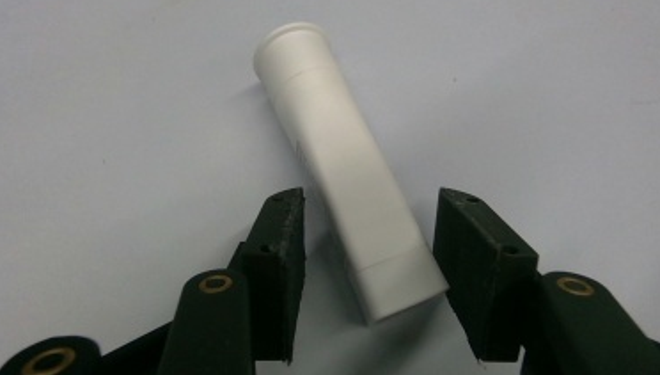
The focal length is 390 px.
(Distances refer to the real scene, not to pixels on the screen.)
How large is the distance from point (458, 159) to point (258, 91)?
76mm

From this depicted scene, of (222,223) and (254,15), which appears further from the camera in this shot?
(254,15)

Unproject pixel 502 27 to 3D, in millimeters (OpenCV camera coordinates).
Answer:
(70, -64, 154)

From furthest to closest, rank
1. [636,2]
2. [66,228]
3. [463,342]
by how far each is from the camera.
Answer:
[636,2] → [66,228] → [463,342]

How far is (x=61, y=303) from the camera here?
0.112 m

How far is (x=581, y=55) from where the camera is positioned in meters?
0.146

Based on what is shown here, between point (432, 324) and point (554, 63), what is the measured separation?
0.110 m

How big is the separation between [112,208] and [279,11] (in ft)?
0.334

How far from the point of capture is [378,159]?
10.6 centimetres

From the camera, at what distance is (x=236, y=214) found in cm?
12.2

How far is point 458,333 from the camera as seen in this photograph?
0.104 meters

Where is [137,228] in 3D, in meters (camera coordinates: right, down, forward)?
(-0.061, 0.013, 0.122)

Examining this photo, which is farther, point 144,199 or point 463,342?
point 144,199

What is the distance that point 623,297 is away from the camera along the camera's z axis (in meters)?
0.106

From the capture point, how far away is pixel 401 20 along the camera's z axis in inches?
6.22

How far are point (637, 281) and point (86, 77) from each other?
20.1cm

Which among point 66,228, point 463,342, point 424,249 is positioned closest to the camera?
point 424,249

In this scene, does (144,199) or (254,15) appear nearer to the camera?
(144,199)

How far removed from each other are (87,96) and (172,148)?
1.74 inches

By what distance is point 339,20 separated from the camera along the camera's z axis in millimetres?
159

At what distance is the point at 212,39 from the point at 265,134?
5.3cm

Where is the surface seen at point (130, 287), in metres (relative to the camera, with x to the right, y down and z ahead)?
(-0.059, 0.029, 0.113)

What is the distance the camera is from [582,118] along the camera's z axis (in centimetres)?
13.3
